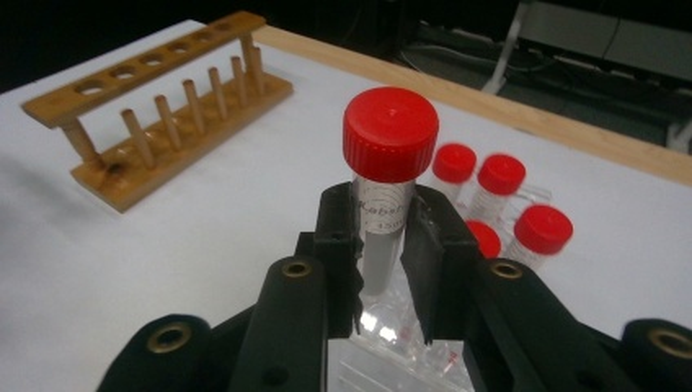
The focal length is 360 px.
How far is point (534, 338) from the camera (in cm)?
5.2
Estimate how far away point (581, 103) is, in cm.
161.8
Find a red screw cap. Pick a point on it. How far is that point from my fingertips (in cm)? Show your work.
Where the fingertips would meet: at (373, 216), depth ≈ 11.2 cm
Red screw cap: at (454, 157), depth ≈ 17.6 cm
Ahead = object depth - fingertip depth = 17.6 - 11.2 = 6.4 cm
Right of the fingertips ≈ 4.5 cm
Down from the fingertips ≈ -2.6 cm
Distance = sqrt(ahead^2 + right^2 + down^2) = sqrt(6.4^2 + 4.5^2 + (-2.6)^2) = 8.2 cm
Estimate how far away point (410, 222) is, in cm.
9.2
